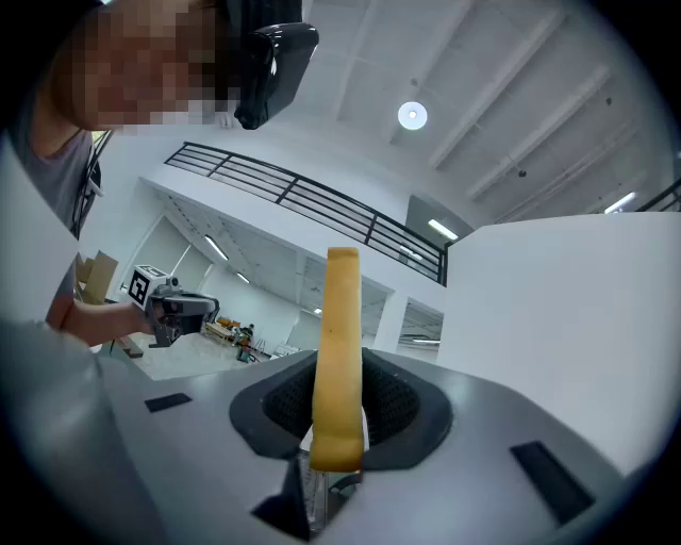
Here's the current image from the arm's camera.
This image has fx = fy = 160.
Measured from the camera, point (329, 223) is 8.3 feet away.
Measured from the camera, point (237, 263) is 15.4 feet away.
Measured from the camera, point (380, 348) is 6.1 feet away.
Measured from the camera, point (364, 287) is 10.3 feet away.
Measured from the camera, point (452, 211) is 10.9 feet away.
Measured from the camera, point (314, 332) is 22.6 feet away.
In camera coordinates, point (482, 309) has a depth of 5.5 feet.
